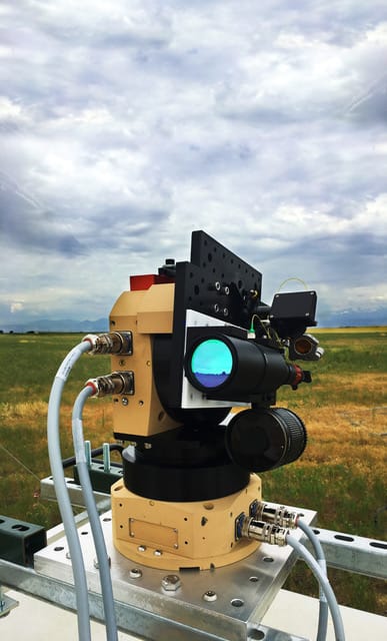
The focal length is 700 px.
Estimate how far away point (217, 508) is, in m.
1.036
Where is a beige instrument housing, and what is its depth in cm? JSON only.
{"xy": [146, 420], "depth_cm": 101.0}
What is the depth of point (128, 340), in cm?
101.6
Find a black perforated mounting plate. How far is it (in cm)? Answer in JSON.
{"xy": [208, 295], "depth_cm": 102.6}
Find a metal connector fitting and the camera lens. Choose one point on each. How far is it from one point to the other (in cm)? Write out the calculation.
Metal connector fitting: at (111, 343), depth: about 99.3 cm
Camera lens: at (265, 438), depth: about 102.1 cm
Difference in the image plane: about 26.1 cm
Depth difference = 102.1 - 99.3 = 2.8 cm
Straight-line distance = sqrt(difference in the image plane^2 + depth difference^2) = sqrt(26.1^2 + 2.8^2) = 26.2 cm
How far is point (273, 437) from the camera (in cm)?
101.7
